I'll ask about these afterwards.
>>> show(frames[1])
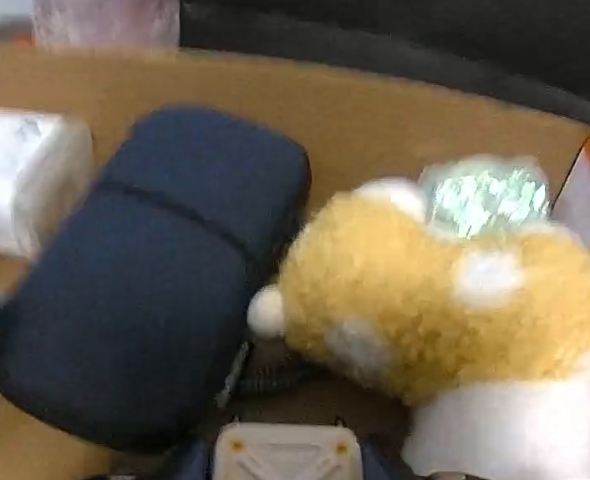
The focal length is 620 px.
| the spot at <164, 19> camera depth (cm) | 36 |
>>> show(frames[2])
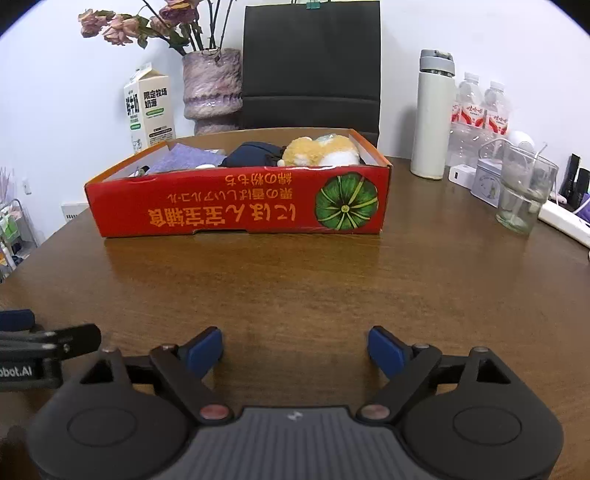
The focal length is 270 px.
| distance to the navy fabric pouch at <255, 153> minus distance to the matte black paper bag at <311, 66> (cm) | -5 |
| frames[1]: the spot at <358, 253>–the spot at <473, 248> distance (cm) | 3 |
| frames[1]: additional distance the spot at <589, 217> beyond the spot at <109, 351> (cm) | 5 |
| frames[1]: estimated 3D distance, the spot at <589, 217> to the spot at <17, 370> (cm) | 19 |
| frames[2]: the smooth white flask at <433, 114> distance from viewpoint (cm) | 36 |
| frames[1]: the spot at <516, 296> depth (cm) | 16 |
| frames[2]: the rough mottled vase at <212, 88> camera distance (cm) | 43 |
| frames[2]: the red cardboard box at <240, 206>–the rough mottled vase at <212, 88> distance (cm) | 36 |
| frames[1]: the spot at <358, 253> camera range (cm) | 18 |
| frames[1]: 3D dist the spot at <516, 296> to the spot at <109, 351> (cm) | 11 |
